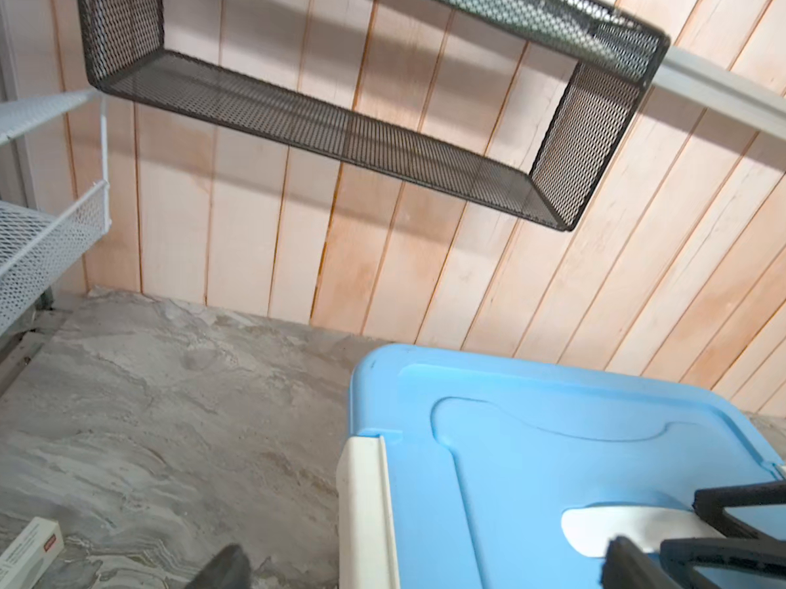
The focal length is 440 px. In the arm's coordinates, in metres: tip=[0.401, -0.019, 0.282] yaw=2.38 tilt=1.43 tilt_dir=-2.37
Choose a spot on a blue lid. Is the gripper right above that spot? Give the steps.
Blue lid: pixel (514, 441)
Spot straight below the gripper: below the picture
Error right in the picture ≈ 0.086 m
Error up in the picture ≈ 0.127 m
Picture right, in the arm's axes = (cos(yaw), sin(yaw)) = (cos(2.38), sin(2.38)) = (-0.724, 0.690)
Picture up, in the arm's axes = (-sin(yaw), cos(yaw)) = (-0.690, -0.724)
Move = error right × picture right + error up × picture up = 0.086 × (-0.724, 0.690) + 0.127 × (-0.690, -0.724) = (-0.150, -0.033) m
New position = tip + move = (0.401, -0.019) + (-0.150, -0.033) = (0.251, -0.052) m
Distance to move = √((-0.150)² + (-0.033)²) = 0.154 m
Lined up (within 0.02 m)? 0.154 ≥ 0.02, so no
